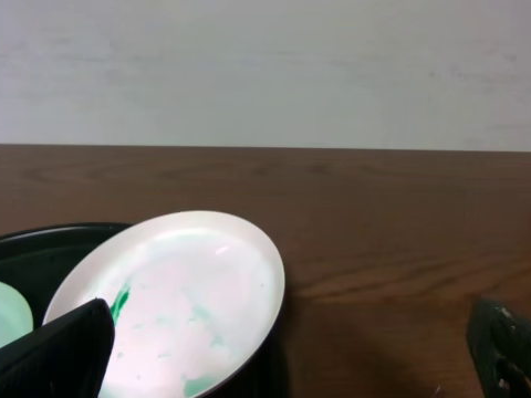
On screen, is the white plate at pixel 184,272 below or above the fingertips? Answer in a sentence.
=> The white plate at pixel 184,272 appears above the fingertips in the frame.
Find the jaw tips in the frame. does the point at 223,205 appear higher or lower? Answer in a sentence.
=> The point at 223,205 is higher in the frame.
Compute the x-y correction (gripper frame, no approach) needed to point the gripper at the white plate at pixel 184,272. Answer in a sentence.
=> The sideways and vertical offset from the gripper's axis to the white plate at pixel 184,272 is 3.4 in to the left and 4.5 in down.
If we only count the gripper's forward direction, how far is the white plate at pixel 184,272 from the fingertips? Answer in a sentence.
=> That'd be 7.1 in.
